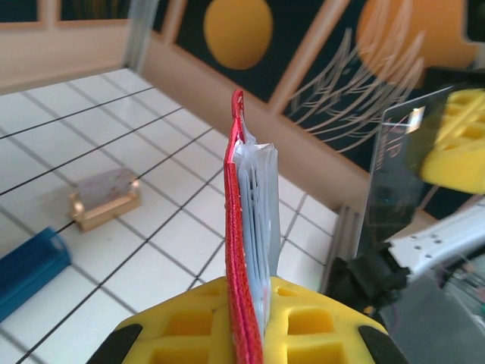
From one end to the other, the copper block at x=106, y=199 is roughly 11.3 centimeters.
The camera sees the copper block at x=106, y=199 at a depth of 47.3 centimeters.
The true width of the copper block at x=106, y=199 is 7.5 centimeters.
